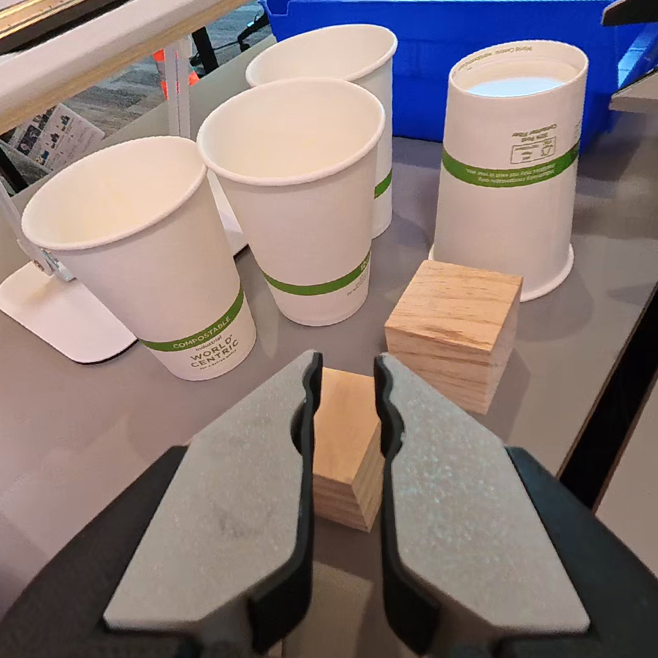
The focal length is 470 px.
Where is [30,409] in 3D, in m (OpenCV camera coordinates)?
(-0.190, 0.055, 0.306)

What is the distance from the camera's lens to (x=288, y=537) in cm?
7.1

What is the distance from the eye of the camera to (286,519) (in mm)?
75

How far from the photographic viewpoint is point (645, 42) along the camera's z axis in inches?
14.35

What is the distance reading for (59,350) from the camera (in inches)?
13.17

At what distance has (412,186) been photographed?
0.395 metres

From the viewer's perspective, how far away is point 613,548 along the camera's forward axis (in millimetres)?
67

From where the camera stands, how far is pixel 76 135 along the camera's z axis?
2151mm

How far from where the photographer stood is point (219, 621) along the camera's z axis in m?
0.059

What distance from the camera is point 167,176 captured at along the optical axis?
271 millimetres
